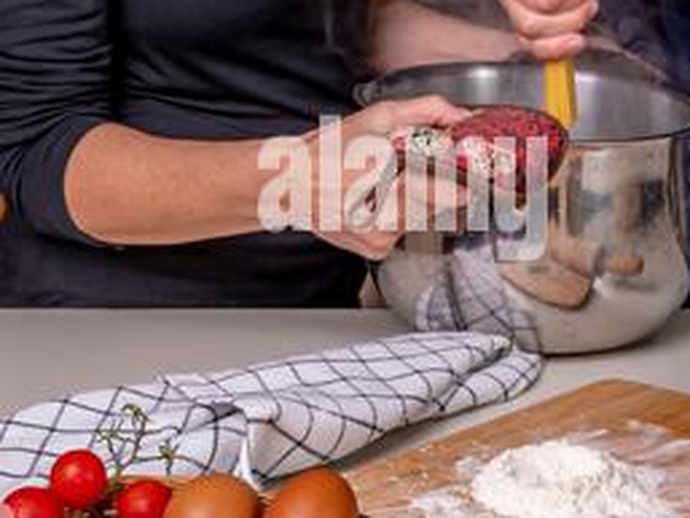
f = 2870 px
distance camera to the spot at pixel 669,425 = 165.9 cm
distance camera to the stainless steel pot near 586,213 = 172.9 cm
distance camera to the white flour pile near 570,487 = 150.8 cm
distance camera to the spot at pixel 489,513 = 150.5 cm
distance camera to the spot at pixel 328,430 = 159.4 cm
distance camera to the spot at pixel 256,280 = 213.1 cm
